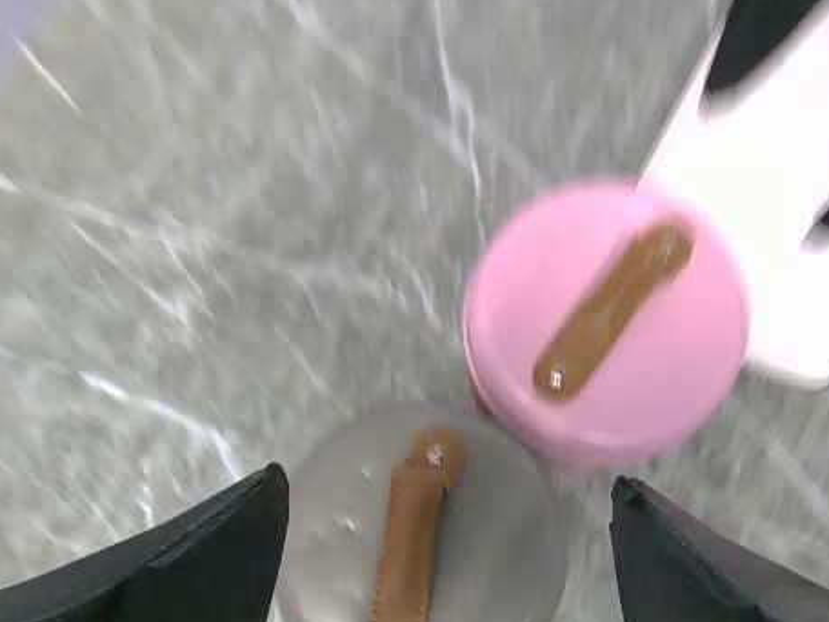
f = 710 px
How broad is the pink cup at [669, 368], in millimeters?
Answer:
approximately 102 millimeters
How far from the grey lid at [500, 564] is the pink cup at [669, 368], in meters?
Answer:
approximately 0.094 meters
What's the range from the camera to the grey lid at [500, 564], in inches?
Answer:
approximately 9.7 inches
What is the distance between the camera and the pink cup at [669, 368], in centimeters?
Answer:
approximately 26.1 centimeters
